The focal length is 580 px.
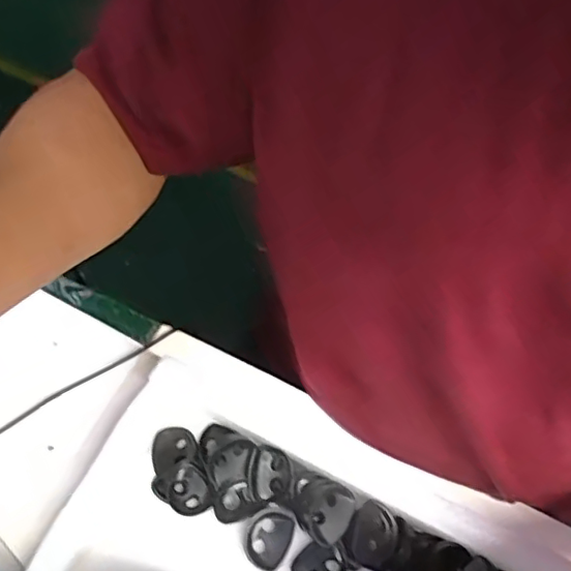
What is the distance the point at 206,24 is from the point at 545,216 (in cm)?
18.2

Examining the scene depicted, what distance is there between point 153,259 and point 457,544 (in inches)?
14.48

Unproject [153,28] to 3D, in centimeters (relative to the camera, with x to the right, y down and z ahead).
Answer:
(-6.9, -13.5, 30.5)

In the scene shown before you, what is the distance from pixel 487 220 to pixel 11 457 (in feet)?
1.177

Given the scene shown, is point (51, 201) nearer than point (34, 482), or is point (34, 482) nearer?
point (51, 201)

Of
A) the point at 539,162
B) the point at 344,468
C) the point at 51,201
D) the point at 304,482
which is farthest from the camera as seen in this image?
the point at 344,468

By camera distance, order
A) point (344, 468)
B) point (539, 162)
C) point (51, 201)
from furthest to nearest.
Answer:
point (344, 468), point (51, 201), point (539, 162)

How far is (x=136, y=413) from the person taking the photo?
0.388m

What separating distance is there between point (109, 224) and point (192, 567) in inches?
8.81

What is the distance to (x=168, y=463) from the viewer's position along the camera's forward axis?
0.382 metres

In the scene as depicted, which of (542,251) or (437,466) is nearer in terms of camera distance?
(542,251)

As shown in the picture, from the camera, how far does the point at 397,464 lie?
42.2cm

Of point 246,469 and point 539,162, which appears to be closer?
point 539,162

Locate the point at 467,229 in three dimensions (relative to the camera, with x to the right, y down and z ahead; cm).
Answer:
(7.6, -2.4, 24.4)

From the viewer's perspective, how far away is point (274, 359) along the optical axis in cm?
62.5

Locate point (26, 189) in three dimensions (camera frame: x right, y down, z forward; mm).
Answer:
(-127, -47, 284)

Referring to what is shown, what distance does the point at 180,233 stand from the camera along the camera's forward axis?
0.578m

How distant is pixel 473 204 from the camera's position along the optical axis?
0.774 ft

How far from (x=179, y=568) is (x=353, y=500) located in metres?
0.119

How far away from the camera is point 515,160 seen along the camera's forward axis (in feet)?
0.714

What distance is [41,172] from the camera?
0.957ft

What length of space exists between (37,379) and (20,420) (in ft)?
0.111

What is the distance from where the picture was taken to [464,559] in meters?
0.353
